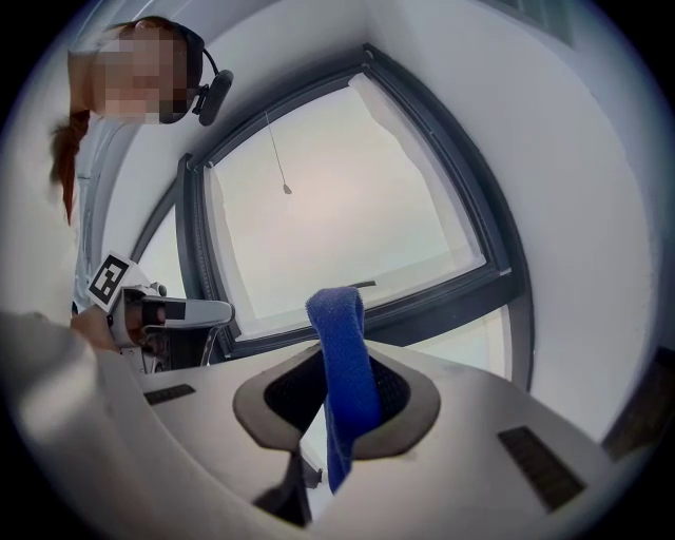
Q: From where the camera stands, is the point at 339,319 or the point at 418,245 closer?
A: The point at 339,319.
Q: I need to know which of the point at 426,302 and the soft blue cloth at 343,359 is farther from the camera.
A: The point at 426,302.
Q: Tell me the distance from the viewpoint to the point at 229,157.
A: 51.1 cm.
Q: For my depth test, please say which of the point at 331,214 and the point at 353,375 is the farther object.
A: The point at 331,214.
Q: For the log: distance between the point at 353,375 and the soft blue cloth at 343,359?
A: 1.0 cm.
